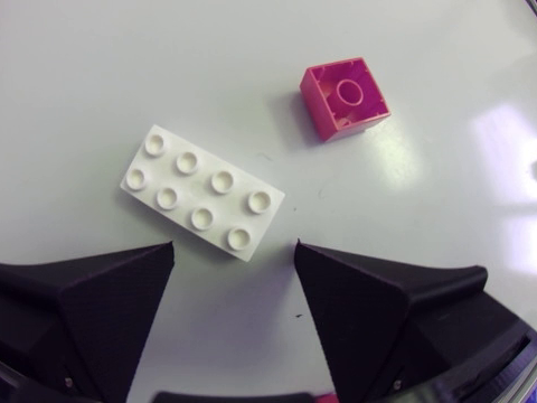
What's the large white brick's width?

3.1 cm

Q: distance between the table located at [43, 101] and the large white brick located at [203, 193]?

13.4 cm

Which is further into the scene, the large white brick or the table?

the table

The large white brick: how long?

6.2 cm

